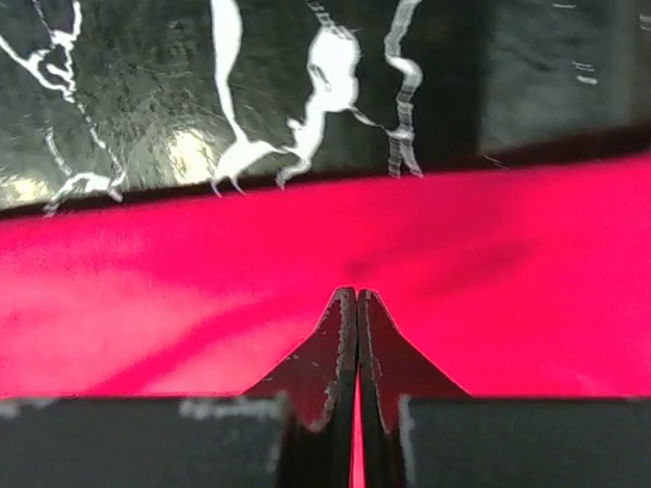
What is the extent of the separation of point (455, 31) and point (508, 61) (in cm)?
1.5

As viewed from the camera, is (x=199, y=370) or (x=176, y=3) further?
(x=199, y=370)

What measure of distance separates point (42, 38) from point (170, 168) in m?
0.044

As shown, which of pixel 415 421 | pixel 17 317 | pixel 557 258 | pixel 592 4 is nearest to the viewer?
pixel 415 421

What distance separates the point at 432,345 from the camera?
6.62 inches

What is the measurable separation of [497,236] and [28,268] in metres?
0.138

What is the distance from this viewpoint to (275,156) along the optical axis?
150 millimetres

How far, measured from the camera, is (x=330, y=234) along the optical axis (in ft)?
0.512

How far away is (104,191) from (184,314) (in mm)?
43

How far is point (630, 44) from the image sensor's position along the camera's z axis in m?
0.129

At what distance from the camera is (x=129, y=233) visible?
162mm

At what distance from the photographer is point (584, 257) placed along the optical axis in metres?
0.152

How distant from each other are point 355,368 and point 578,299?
0.093m

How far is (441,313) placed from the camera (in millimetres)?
163

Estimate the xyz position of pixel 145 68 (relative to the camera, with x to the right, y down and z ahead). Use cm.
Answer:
(-4.6, -4.5, 14.3)

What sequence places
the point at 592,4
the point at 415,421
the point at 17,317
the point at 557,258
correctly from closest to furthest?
the point at 415,421, the point at 592,4, the point at 557,258, the point at 17,317

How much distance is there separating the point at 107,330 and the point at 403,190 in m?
0.102

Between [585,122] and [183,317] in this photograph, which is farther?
[183,317]

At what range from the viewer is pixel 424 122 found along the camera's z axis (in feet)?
0.468

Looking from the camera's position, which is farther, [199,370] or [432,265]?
[199,370]

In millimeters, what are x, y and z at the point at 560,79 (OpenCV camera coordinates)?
(60, -42, 134)

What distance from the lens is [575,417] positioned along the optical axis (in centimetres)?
3.3

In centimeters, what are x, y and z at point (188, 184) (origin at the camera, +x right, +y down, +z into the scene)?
(-3.8, -1.7, 15.6)
